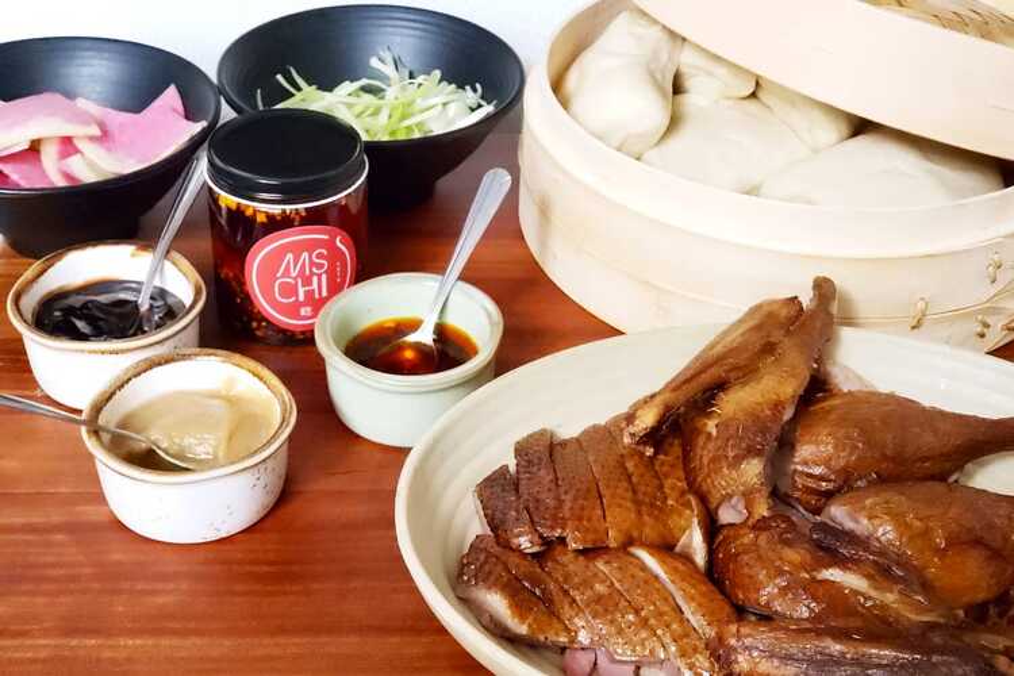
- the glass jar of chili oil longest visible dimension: 10 centimetres
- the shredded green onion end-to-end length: 12 centimetres
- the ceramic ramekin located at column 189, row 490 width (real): 8 centimetres
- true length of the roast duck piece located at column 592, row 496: 9 centimetres
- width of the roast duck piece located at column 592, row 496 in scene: 5 centimetres
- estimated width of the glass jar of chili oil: 7 centimetres
